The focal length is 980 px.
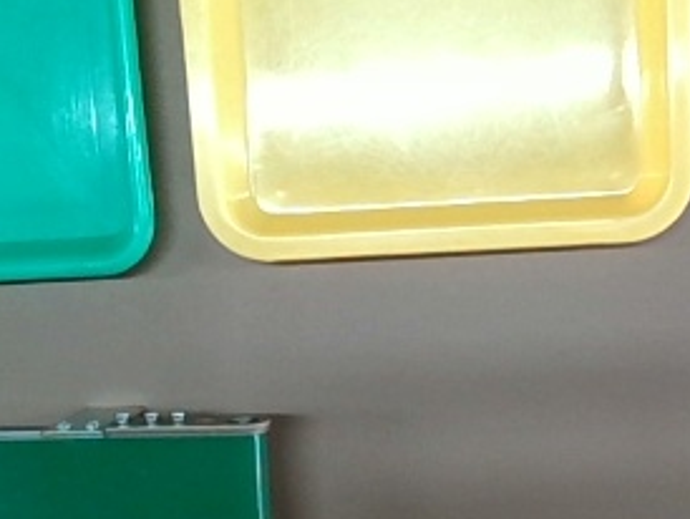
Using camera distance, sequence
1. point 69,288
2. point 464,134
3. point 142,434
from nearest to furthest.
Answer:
point 142,434, point 464,134, point 69,288

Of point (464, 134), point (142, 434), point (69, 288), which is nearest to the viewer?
point (142, 434)

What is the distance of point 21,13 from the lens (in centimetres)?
57.0

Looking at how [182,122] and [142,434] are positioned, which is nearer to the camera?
[142,434]

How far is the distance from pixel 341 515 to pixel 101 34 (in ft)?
0.980

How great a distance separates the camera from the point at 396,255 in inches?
21.18

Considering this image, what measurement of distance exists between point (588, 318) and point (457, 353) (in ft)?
0.250

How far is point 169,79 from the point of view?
0.561m

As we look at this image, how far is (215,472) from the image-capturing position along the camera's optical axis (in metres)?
0.502

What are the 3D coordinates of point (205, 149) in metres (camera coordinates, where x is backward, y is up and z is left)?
(-0.541, 0.057, 0.073)

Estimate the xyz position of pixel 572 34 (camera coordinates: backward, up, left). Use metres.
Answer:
(-0.528, 0.122, -0.124)

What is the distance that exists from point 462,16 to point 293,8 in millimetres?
92

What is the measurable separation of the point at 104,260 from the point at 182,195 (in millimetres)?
56

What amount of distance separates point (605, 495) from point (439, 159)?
0.212m

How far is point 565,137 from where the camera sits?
0.532m

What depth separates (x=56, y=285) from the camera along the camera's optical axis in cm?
57.6

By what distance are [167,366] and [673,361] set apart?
287 millimetres

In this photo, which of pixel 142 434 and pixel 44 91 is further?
pixel 44 91

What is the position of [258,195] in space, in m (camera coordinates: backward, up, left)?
(-0.557, 0.035, 0.047)

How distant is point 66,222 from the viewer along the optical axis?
572 mm

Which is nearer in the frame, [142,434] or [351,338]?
[142,434]

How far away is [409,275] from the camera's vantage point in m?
0.547

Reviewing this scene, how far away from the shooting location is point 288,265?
0.556 meters
